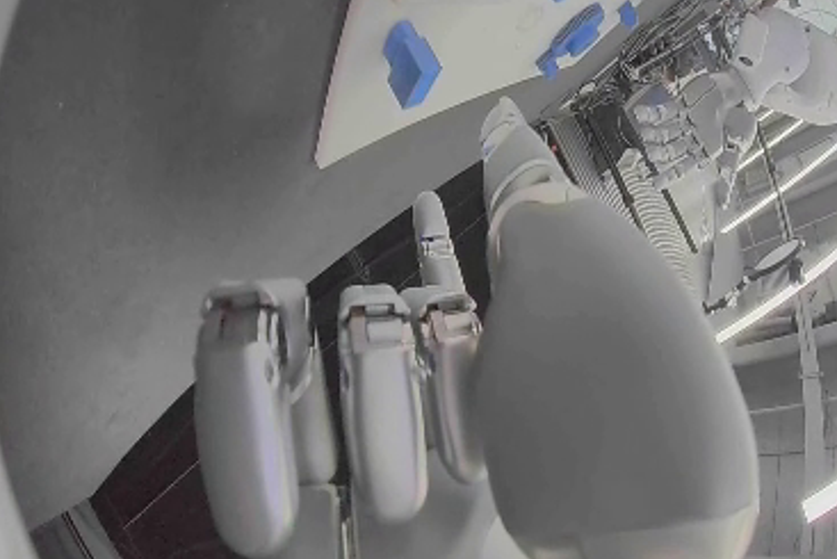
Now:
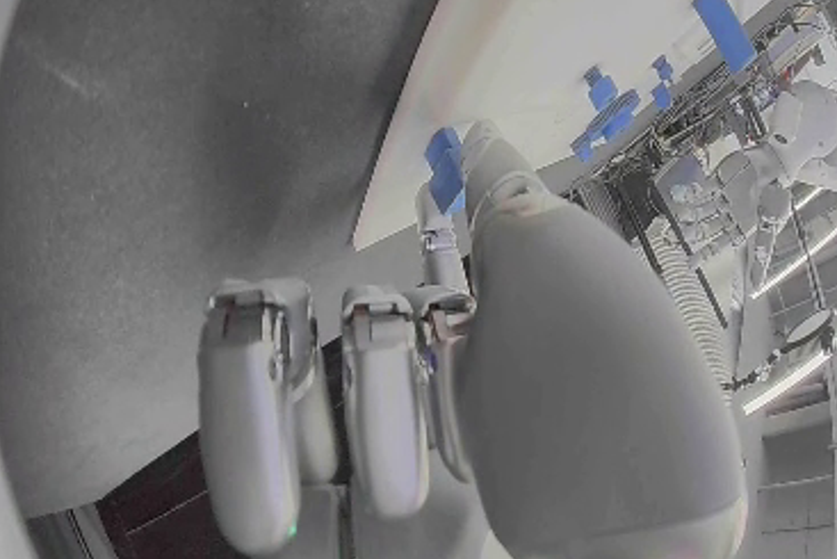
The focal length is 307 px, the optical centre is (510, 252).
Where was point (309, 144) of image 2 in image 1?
[266, 40]
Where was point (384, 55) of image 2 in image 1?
out of view
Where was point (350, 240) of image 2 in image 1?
[312, 157]
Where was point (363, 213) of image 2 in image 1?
[324, 123]
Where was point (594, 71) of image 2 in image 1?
out of view
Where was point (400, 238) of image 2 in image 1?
[364, 155]
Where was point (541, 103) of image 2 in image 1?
out of view
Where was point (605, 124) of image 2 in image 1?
[569, 38]
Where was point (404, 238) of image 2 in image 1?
[369, 156]
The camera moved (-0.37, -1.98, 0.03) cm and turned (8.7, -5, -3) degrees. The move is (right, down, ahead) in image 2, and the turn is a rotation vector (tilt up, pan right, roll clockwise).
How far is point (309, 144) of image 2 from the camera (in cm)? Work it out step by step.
Same point in image 1: (266, 40)
Lens distortion: too large to triangulate
Depth by eye ≈ 9.1 cm
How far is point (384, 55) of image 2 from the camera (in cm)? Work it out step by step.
Same point in image 1: out of view, so can't triangulate
Depth by eye ≈ 8.3 cm
